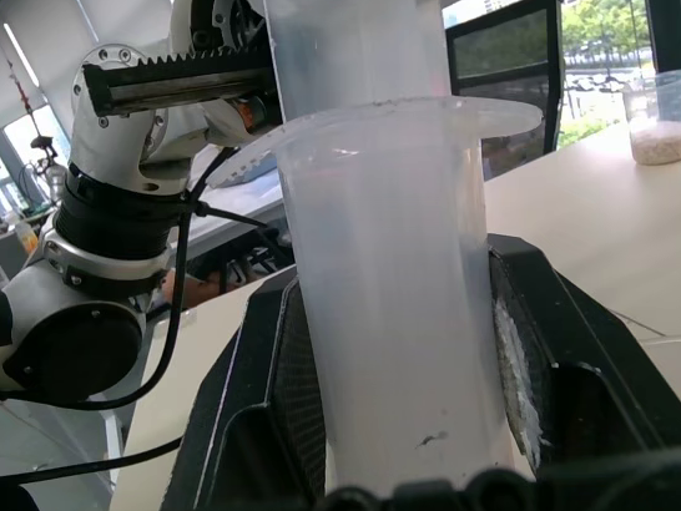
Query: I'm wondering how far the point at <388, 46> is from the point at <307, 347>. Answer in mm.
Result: 50
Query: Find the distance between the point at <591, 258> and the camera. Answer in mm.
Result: 417
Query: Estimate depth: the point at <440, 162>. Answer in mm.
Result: 71
